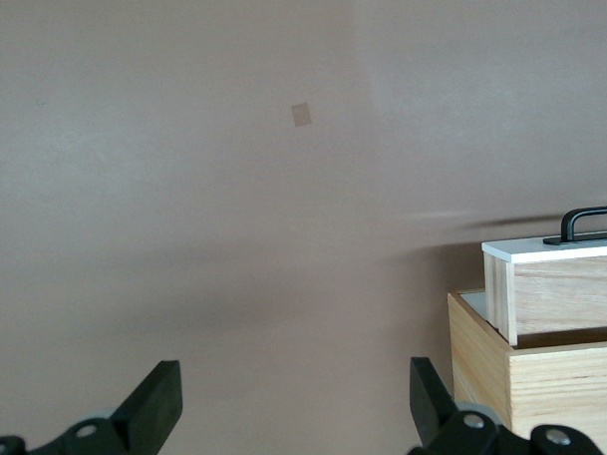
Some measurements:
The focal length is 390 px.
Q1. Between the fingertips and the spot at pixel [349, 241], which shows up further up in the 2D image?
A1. The spot at pixel [349, 241].

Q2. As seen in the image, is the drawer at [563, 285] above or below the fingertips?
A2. Above.

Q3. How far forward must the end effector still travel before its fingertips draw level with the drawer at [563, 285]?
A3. 25.5 centimetres.

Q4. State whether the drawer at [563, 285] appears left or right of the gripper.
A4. Right.

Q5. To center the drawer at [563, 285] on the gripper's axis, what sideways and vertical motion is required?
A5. 27.5 centimetres to the right, 3.2 centimetres down.

